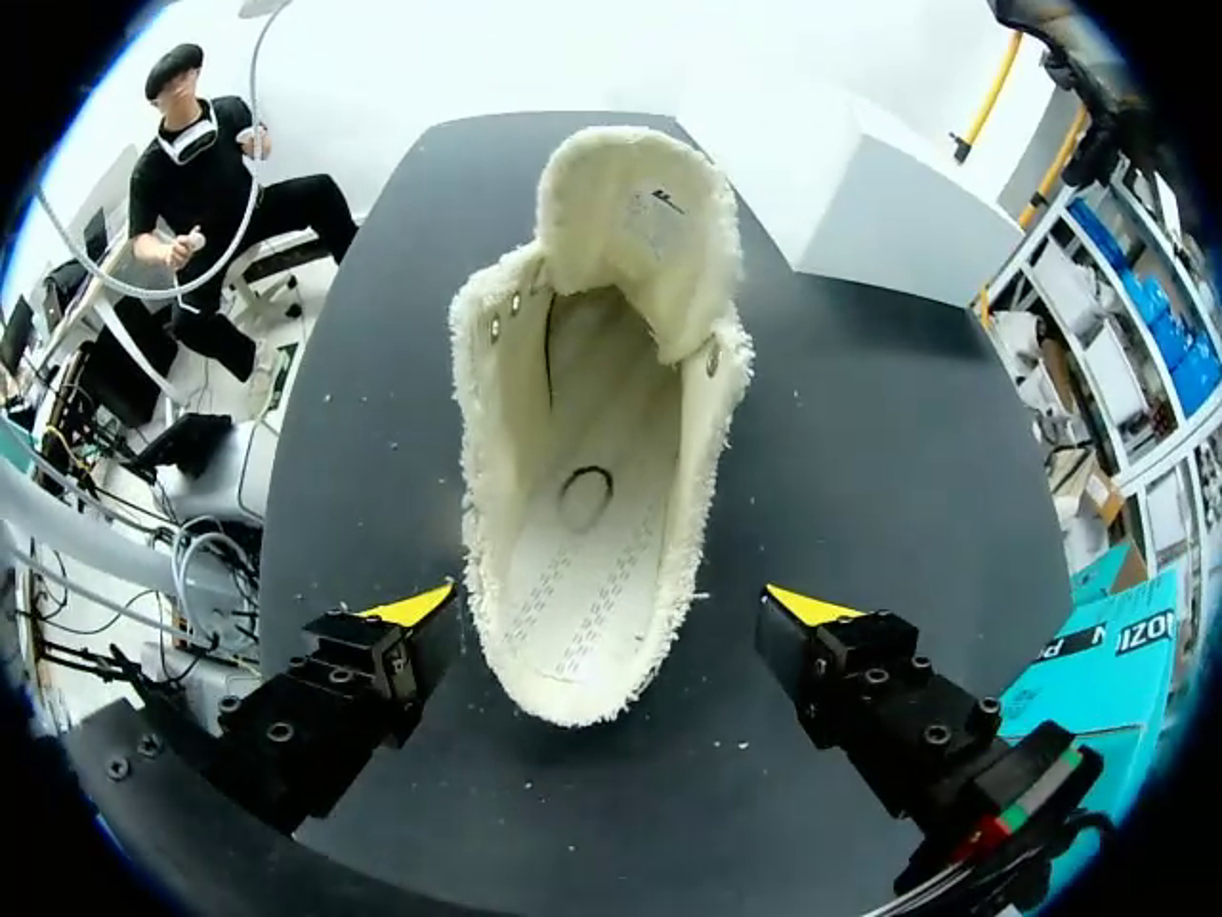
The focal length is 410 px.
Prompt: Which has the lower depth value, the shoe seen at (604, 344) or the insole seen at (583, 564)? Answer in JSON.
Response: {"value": "insole"}

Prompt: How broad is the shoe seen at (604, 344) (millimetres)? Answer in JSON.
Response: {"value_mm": 76}

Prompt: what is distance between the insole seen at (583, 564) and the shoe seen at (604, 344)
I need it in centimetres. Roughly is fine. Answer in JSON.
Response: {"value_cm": 12}

